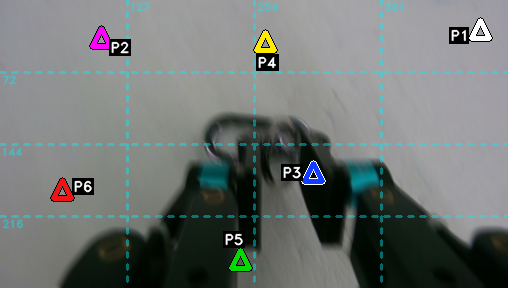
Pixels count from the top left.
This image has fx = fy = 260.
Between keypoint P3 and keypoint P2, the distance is 117 millimeters.
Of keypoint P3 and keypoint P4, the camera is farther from keypoint P4.
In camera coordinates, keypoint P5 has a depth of 112 millimeters.
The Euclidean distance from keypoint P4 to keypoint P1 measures 120 millimeters.
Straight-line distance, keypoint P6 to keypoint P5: 82 millimeters.
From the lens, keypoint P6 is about 112 millimeters away.
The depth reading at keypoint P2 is 124 millimeters.
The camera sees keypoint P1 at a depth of 142 millimeters.
